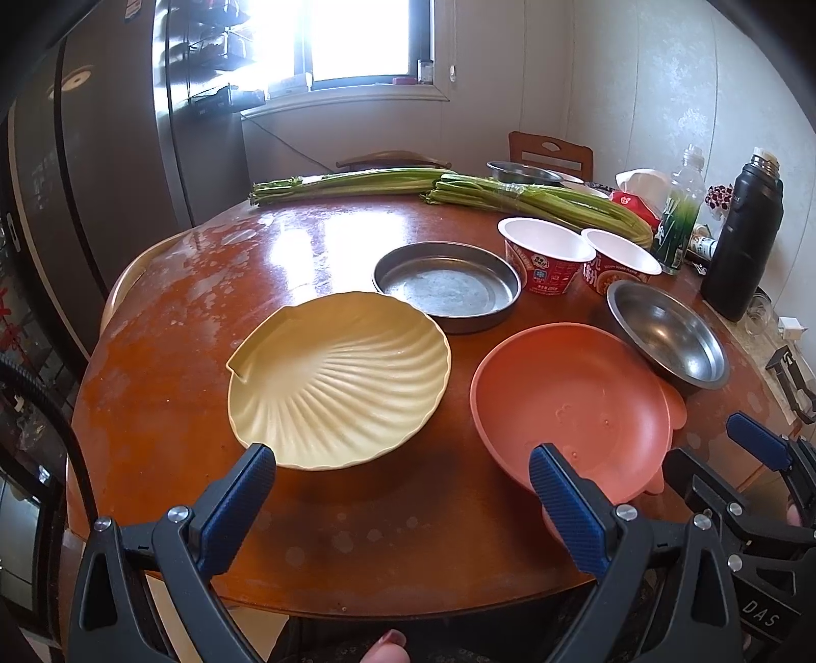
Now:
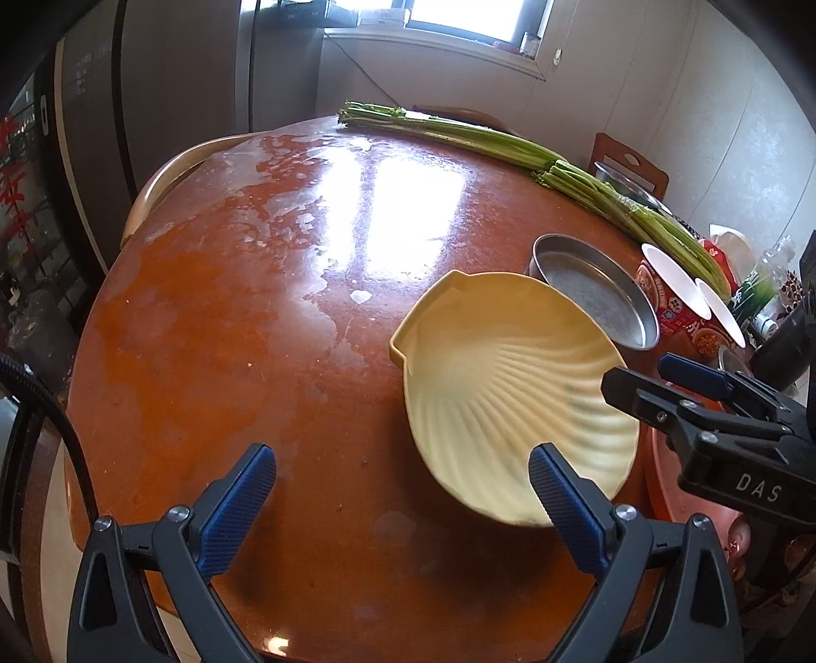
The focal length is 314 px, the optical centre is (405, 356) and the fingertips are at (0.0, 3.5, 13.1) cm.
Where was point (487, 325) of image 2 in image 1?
[322, 338]
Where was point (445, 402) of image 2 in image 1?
[277, 400]
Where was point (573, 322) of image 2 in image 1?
[400, 314]
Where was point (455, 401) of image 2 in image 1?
[284, 397]
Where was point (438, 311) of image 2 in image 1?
[277, 338]
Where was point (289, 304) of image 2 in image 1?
[194, 359]
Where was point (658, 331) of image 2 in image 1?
[520, 291]
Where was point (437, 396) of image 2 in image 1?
[272, 396]
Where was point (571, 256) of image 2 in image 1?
[430, 258]
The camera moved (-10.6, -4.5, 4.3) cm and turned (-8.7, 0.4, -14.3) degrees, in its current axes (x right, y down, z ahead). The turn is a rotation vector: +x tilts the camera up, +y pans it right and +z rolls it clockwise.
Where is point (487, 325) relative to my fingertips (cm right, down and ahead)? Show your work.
Same point in image 1: (322, 338)
Lens distortion: small
Corrected for the turn = (322, 338) rotated by (8.7, -0.4, 14.3) degrees = (331, 269)
Disparity in x = 331 - 487 = -156 px
Pixels from centre = 331 - 405 = -74 px
Depth = (focal length * move right - pixels from centre * move ahead) / disparity = (314 * (-10.6) - (-74) * 4.3) / (-156) = (-3328.4 - (-318.2)) / (-156) = -3010.2 / (-156) = 19.3 cm
Right of the camera ~ 5.2 cm
Down from the camera ~ -2.0 cm
Offset = (right, down, depth) - fingertips = (5.2, -2.0, 19.3) - (0.0, 3.5, 13.1) = (5.2, -5.5, 6.2) cm
Between the fingers? no
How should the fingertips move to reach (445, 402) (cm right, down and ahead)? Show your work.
Same point in image 1: (277, 400)
Lens distortion: too large to triangulate
Estimated depth ~ 14.9 cm
Right of the camera = (x - centre x) * depth / focal length = (445 - 405) * 14.9 / 314 = 1.9 cm
Down from the camera = (y - centre y) * depth / focal length = (402 - 356) * 14.9 / 314 = 2.2 cm
Offset = (right, down, depth) - fingertips = (1.9, 2.2, 14.9) - (0.0, 3.5, 13.1) = (1.9, -1.3, 1.8) cm
Between the fingers? no
